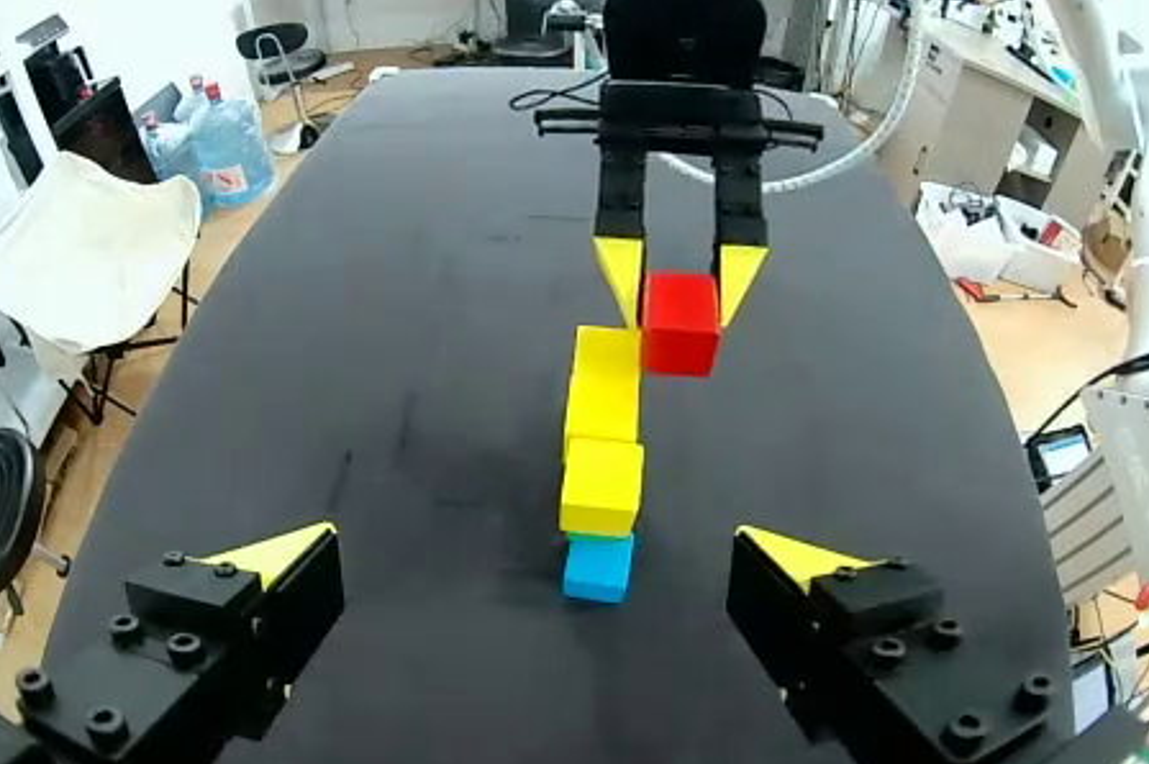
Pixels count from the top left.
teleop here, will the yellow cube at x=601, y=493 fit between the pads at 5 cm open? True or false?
True
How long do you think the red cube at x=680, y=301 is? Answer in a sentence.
The estimate for the length of the red cube at x=680, y=301 is 4.2 cm.
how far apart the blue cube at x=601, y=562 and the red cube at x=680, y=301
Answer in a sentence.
The vector from the blue cube at x=601, y=562 to the red cube at x=680, y=301 has a length of 12.7 cm.
